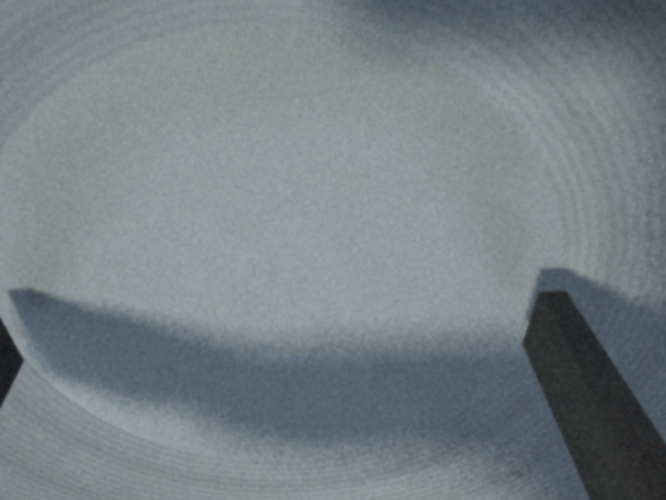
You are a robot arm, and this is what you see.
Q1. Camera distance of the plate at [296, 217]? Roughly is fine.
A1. roughly 10 centimetres

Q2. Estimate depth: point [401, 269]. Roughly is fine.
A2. roughly 11 centimetres

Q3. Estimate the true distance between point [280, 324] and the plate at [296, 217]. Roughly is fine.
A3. roughly 3 centimetres

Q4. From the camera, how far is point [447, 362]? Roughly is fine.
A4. roughly 13 centimetres

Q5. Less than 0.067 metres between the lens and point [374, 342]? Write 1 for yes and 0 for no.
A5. 0

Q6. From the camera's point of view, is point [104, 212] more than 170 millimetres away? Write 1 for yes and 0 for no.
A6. 0

